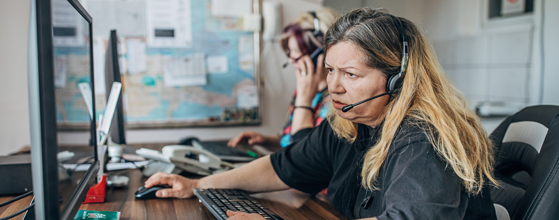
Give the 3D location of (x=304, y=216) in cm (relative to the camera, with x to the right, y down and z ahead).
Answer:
(6, 26, 87)

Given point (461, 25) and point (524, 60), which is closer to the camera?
point (524, 60)

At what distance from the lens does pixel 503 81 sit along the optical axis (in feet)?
6.37

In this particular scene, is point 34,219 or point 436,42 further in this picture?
point 436,42

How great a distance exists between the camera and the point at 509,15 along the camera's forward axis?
188cm

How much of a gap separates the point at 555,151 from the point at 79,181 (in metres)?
1.00

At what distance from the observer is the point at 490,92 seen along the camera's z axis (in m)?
2.04

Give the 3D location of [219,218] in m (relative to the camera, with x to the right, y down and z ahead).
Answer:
(-0.13, 0.23, 0.76)

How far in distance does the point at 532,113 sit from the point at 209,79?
161 centimetres

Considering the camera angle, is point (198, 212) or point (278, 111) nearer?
point (198, 212)

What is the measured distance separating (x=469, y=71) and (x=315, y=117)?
112 centimetres

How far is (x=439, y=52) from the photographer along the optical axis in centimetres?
229

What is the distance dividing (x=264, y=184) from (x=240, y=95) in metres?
1.19

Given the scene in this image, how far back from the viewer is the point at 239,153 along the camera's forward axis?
1516mm

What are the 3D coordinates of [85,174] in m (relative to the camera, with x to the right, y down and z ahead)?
(-0.42, 0.14, 0.77)

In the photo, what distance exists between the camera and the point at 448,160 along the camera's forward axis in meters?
0.65

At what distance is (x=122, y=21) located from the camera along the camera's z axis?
1.95 meters

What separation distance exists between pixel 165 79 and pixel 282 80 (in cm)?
71

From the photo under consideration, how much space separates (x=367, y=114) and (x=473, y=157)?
23cm

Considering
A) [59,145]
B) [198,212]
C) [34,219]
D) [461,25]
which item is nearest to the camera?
[59,145]

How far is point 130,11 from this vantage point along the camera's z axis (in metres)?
1.96

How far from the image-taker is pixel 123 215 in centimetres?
84

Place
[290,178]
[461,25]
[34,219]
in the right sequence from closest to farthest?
[34,219], [290,178], [461,25]
